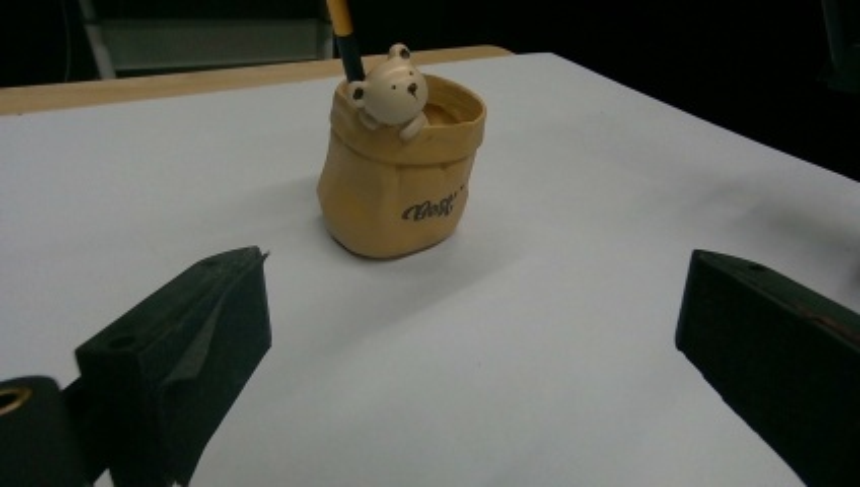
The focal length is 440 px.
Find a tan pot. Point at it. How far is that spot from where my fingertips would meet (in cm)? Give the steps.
Where the fingertips would meet: pixel (468, 273), depth ≈ 11.4 cm
Tan pot: pixel (392, 187), depth ≈ 20.9 cm
Forward = object depth − fingertip depth = 20.9 − 11.4 = 9.5 cm
Right of the fingertips ≈ -2.8 cm
Down from the fingertips ≈ -3.4 cm
Distance = √(forward² + right² + down²) = √(9.5² + (-2.8)² + (-3.4)²) = 10.5 cm
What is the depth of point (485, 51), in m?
0.660
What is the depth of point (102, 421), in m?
0.055
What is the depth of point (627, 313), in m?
0.240
